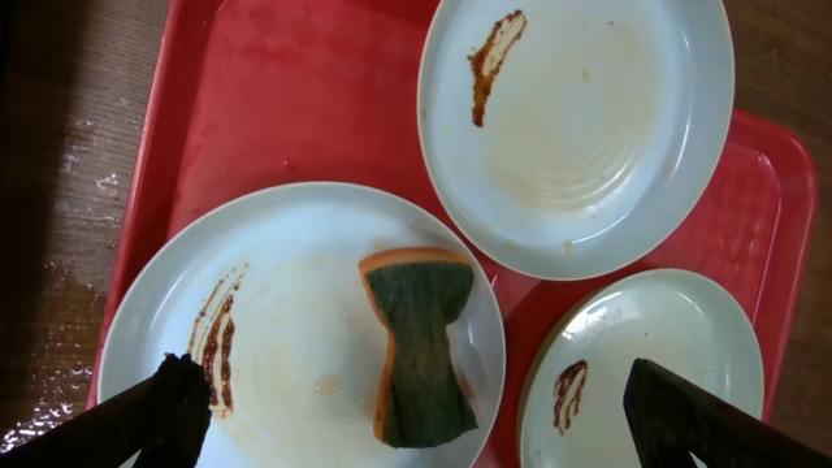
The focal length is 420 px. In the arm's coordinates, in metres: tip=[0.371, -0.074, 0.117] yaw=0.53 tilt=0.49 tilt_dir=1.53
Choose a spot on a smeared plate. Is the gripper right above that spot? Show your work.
Smeared plate: at (287, 299)
Going straight down, the gripper lands at: (346, 288)
Gap right in the image ≈ -0.028 m
Gap up in the image ≈ -0.004 m
Image right, in the arm's axes = (cos(yaw), sin(yaw)) = (cos(0.53), sin(0.53)) = (0.863, 0.506)
Image up, in the arm's axes = (-sin(yaw), cos(yaw)) = (-0.506, 0.863)
Move = gap right × image right + gap up × image up = -0.028 × (0.863, 0.506) + (-0.004) × (-0.506, 0.863) = (-0.022, -0.018) m
Goal = tip + move = (0.371, -0.074) + (-0.022, -0.018) = (0.349, -0.092) m
Length of the move = √((-0.022)² + (-0.018)²) = 0.028 m
Lined up (within 0.02 m)? 0.028 ≥ 0.02, so no
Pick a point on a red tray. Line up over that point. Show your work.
Red tray: at (312, 105)
Going straight down, the gripper lands at: (346, 288)
Gap right in the image ≈ -0.016 m
Gap up in the image ≈ 0.091 m
Image right, in the arm's axes = (cos(yaw), sin(yaw)) = (cos(0.53), sin(0.53)) = (0.863, 0.506)
Image up, in the arm's axes = (-sin(yaw), cos(yaw)) = (-0.506, 0.863)
Move = gap right × image right + gap up × image up = -0.016 × (0.863, 0.506) + 0.091 × (-0.506, 0.863) = (-0.060, 0.070) m
Goal = tip + move = (0.371, -0.074) + (-0.060, 0.070) = (0.311, -0.004) m
Length of the move = √((-0.060)² + 0.070²) = 0.092 m
Lined up before moving (within 0.02 m)? 0.092 ≥ 0.02, so no
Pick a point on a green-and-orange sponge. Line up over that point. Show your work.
Green-and-orange sponge: at (419, 345)
Going straight down, the gripper lands at: (346, 288)
Gap right in the image ≈ 0.031 m
Gap up in the image ≈ -0.023 m
Image right, in the arm's axes = (cos(yaw), sin(yaw)) = (cos(0.53), sin(0.53)) = (0.863, 0.506)
Image up, in the arm's axes = (-sin(yaw), cos(yaw)) = (-0.506, 0.863)
Move = gap right × image right + gap up × image up = 0.031 × (0.863, 0.506) + (-0.023) × (-0.506, 0.863) = (0.038, -0.004) m
Goal = tip + move = (0.371, -0.074) + (0.038, -0.004) = (0.409, -0.078) m
Length of the move = √(0.038² + (-0.004)²) = 0.038 m
Lined up before moving (within 0.02 m)? 0.038 ≥ 0.02, so no
